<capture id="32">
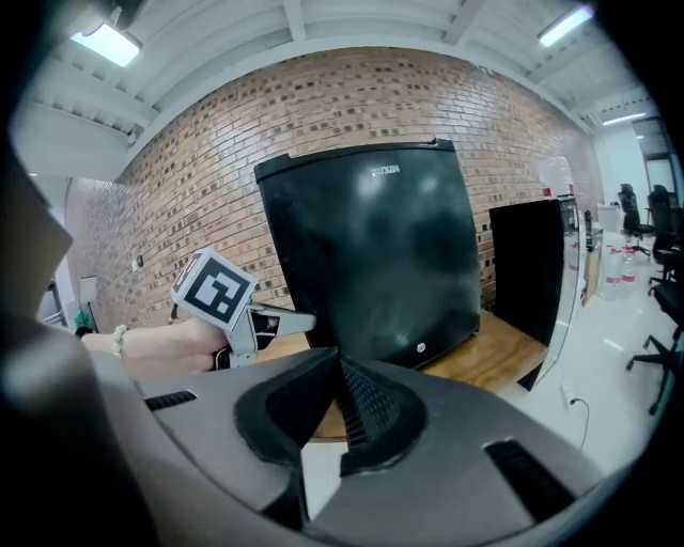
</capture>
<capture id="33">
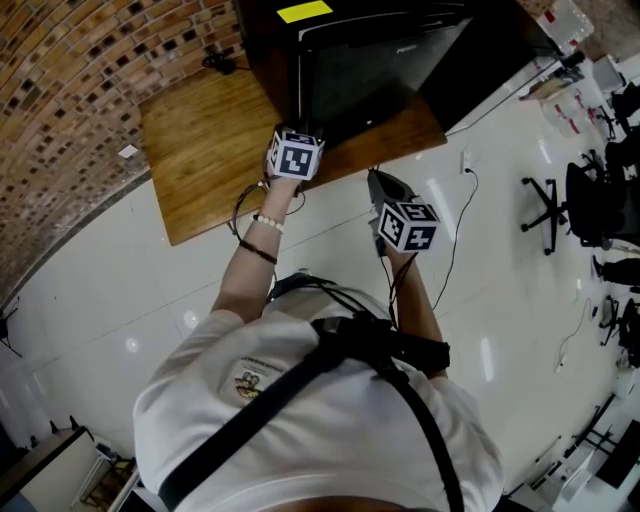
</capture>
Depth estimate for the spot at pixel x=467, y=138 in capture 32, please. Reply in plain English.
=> It's roughly 733 mm from the lens.
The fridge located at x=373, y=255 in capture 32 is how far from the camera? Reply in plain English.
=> Approximately 274 mm.
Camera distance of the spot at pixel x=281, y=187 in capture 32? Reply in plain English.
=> Maybe 249 mm.
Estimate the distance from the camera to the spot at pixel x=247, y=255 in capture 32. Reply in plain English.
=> Roughly 860 mm.
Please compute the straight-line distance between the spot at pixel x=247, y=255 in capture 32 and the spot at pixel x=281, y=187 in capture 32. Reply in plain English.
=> Estimated: 752 mm.
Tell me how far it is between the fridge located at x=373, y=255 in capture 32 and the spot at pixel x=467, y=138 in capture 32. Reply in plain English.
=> Best guess: 1253 mm.
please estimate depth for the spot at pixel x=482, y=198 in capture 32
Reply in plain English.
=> The camera is 802 mm from the spot at pixel x=482, y=198 in capture 32.
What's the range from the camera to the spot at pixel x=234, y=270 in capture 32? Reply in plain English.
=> 160 mm, roughly.
